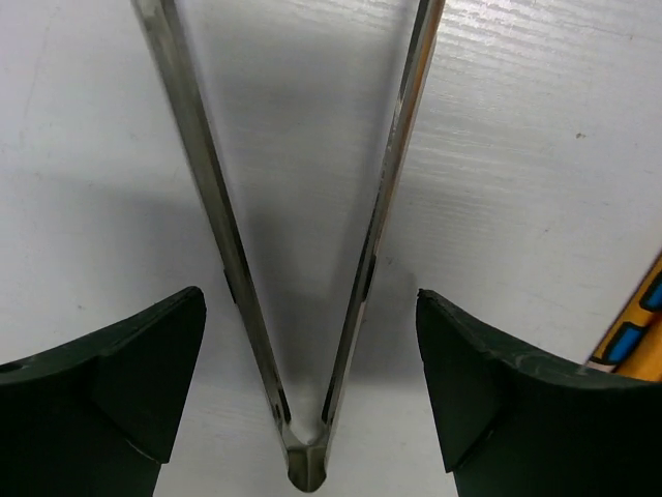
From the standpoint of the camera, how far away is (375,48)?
11.9 centimetres

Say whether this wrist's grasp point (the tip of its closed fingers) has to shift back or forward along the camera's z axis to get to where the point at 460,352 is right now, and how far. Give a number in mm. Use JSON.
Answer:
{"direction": "back", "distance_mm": 48}

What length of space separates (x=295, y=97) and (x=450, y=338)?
8.5cm

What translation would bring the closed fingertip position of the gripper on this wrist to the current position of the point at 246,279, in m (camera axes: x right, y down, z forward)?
(-0.025, -0.006, 0.010)

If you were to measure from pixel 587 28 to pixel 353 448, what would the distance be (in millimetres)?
194

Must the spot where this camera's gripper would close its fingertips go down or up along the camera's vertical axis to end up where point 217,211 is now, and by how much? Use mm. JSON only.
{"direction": "up", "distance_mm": 31}

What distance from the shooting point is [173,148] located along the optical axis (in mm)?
136

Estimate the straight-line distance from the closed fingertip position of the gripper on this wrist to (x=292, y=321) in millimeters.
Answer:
23

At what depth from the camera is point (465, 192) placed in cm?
13.8

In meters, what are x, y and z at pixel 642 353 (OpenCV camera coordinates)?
(0.124, 0.039, 0.156)

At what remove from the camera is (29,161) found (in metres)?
0.141

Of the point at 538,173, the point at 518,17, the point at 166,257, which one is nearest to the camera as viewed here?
the point at 518,17

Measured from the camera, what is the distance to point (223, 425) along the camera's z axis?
19.9 cm

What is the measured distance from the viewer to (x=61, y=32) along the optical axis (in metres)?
0.121

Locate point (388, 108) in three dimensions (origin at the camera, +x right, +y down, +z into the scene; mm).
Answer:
(20, -45, 127)

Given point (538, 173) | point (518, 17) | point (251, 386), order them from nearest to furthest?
point (518, 17) → point (538, 173) → point (251, 386)

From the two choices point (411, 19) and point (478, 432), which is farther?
point (411, 19)

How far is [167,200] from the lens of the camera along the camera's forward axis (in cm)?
14.5

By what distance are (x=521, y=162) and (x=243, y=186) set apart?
3.69 inches

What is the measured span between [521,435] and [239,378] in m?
0.138

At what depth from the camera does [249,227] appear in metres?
0.149

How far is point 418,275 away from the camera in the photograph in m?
0.155

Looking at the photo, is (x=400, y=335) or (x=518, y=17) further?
(x=400, y=335)

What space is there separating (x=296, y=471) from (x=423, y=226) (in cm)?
14.0

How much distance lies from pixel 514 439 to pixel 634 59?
0.115m

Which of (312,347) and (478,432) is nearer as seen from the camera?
(478,432)

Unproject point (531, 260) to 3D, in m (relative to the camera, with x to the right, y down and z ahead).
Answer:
(0.077, 0.003, 0.149)
